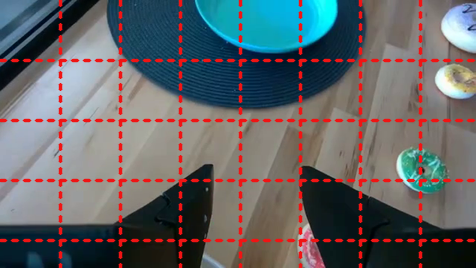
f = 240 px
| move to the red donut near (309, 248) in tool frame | 0.052 m to the right; 0.113 m down; 0.072 m forward |
